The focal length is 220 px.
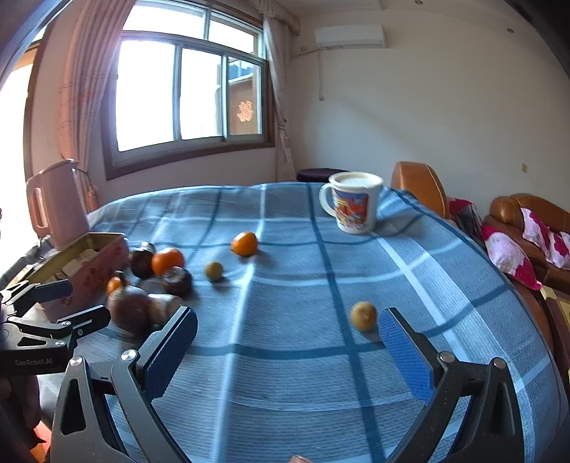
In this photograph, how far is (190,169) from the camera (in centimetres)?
146.7

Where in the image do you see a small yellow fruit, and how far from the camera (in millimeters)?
(363, 315), 186 millimeters

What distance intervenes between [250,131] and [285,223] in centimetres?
208.7

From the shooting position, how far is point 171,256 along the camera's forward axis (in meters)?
0.26

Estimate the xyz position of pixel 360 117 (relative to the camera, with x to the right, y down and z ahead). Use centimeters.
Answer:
(80.4, -140.5, 200.9)

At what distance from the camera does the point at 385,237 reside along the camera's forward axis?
13.66 inches

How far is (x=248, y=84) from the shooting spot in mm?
1845

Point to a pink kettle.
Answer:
(57, 202)

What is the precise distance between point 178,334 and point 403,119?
2.54 meters

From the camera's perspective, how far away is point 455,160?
168.5 cm

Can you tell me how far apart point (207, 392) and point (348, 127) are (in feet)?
8.43

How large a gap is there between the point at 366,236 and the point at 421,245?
113 mm

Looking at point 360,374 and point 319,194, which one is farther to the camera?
point 319,194

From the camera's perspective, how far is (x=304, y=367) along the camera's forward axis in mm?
159

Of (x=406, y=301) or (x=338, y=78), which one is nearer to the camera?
(x=406, y=301)

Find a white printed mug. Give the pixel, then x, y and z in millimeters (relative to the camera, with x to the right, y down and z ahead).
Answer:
[353,205], at (114, -69, 359)

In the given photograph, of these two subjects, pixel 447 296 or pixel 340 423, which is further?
pixel 447 296

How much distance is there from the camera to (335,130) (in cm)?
221.2

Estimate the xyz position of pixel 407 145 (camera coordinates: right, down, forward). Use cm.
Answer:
(127.5, -106.1, 190.7)

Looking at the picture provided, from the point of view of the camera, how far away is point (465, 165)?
1645 millimetres
